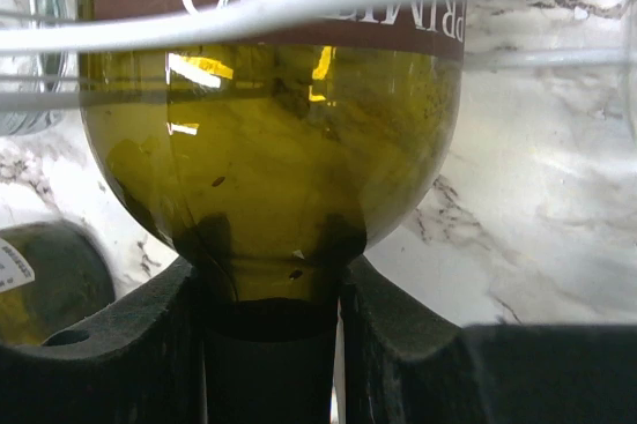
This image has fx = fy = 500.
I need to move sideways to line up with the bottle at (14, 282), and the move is 10.6 centimeters left.
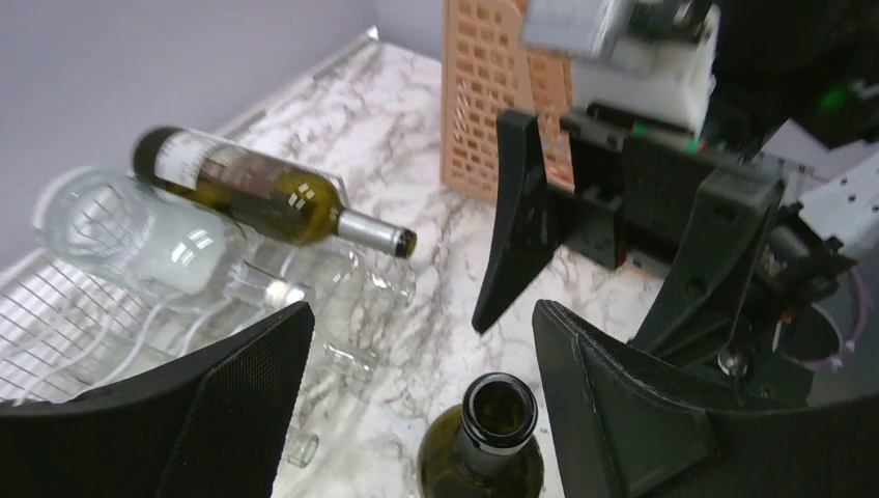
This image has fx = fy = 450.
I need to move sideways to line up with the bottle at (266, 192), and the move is 14.9 centimeters left.
